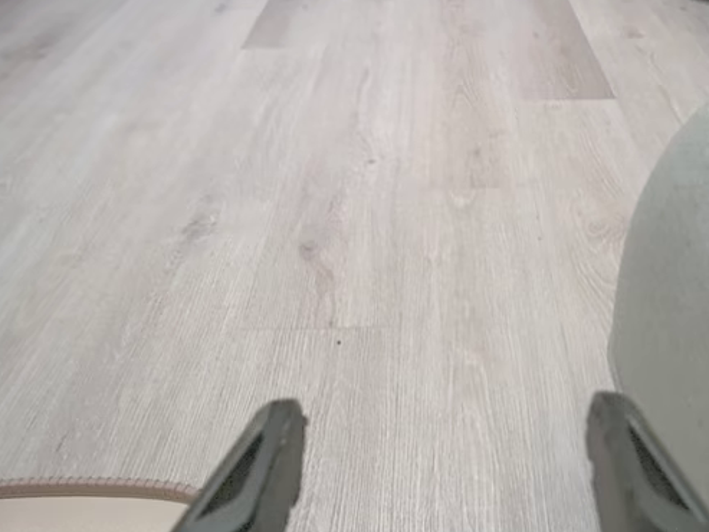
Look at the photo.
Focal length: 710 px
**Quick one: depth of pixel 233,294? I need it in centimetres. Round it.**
Its depth is about 90 cm.

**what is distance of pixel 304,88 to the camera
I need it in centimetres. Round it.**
About 140 cm.

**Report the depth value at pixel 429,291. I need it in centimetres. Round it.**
Roughly 86 cm.

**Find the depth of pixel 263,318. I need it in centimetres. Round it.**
Pixel 263,318 sits about 85 cm away.

